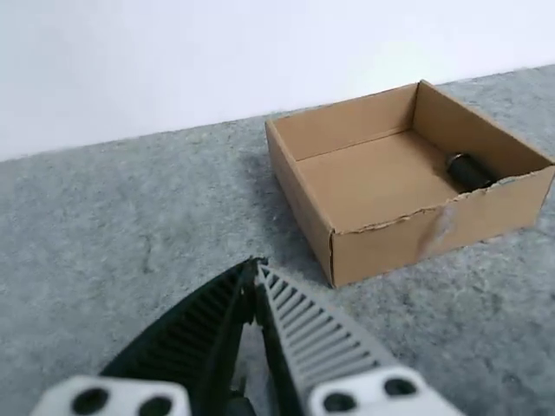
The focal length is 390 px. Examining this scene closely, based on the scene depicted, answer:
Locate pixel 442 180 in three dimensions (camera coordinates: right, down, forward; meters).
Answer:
(0.133, -0.022, 0.318)

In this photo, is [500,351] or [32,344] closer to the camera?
[500,351]

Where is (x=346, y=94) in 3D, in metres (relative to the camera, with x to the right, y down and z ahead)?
(0.078, -0.131, 0.451)

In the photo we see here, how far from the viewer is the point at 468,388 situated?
0.195 metres

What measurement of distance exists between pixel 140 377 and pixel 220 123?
396 mm

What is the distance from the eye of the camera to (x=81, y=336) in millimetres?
251

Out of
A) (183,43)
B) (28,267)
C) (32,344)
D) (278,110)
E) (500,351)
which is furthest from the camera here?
(278,110)

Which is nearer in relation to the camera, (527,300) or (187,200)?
(527,300)

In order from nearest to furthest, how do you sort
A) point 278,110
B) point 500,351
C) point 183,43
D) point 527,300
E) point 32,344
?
point 500,351 < point 527,300 < point 32,344 < point 183,43 < point 278,110

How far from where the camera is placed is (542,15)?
0.416m

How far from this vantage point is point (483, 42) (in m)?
0.429

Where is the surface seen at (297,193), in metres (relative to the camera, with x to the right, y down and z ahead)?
(0.013, -0.010, 0.280)

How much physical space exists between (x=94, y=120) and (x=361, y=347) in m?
0.437

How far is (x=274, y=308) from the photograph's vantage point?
9.6cm

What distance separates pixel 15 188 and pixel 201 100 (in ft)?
0.698

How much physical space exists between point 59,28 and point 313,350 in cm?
42.1

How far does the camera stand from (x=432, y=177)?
322 mm

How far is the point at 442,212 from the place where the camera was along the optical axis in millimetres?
233

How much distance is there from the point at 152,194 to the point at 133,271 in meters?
0.094

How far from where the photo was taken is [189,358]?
0.088 meters

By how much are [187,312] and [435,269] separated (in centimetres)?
19.8

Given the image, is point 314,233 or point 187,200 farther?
point 187,200

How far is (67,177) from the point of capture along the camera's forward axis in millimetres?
405
